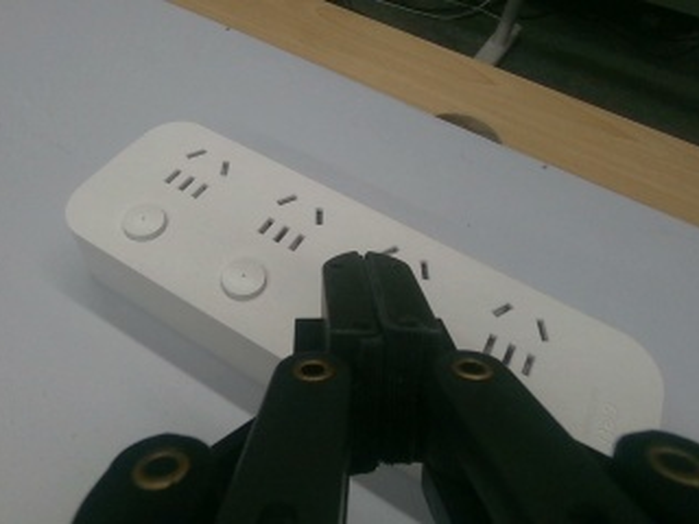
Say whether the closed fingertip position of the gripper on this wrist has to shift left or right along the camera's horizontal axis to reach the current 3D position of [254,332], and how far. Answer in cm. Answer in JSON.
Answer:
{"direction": "left", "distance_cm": 2.8}

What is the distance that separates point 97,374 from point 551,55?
5.497 ft

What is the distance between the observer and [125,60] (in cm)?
25.4

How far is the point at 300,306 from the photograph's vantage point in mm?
148

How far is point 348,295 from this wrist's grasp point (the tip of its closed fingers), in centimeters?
2.7

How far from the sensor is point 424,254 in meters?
0.167

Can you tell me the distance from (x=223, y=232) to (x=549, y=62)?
63.00 inches

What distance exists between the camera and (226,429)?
6.10 inches

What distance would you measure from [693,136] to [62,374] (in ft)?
5.402

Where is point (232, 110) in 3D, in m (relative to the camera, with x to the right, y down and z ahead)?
(-0.061, -0.079, 0.242)

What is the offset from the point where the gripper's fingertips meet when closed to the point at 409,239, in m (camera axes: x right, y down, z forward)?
(0.022, -0.015, 0.057)

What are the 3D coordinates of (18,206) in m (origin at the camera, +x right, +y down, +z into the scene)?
(-0.142, -0.024, 0.191)

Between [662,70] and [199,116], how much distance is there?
5.759 ft

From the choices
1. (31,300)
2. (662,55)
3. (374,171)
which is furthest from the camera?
(662,55)

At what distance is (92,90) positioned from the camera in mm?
237

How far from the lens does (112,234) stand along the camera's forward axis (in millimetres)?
153

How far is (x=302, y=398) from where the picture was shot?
0.210 ft

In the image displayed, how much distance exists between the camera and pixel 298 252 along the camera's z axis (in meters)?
0.159

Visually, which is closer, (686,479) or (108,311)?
(686,479)

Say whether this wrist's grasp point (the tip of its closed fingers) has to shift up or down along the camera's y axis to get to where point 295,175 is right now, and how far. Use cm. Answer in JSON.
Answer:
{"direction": "up", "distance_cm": 3.9}

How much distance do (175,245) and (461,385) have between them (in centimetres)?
11.6

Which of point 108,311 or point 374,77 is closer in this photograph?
point 108,311

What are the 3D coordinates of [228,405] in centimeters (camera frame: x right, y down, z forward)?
(-4.2, 4.9, 15.9)

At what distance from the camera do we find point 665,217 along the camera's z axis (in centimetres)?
23.9

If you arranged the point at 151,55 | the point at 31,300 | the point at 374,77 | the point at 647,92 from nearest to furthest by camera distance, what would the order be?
the point at 31,300 → the point at 151,55 → the point at 374,77 → the point at 647,92

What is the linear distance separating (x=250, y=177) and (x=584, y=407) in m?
0.132

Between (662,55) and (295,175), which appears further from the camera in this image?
(662,55)
